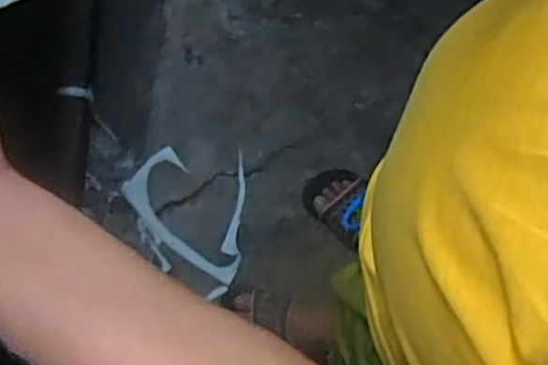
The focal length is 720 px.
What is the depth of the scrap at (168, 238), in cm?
128.6
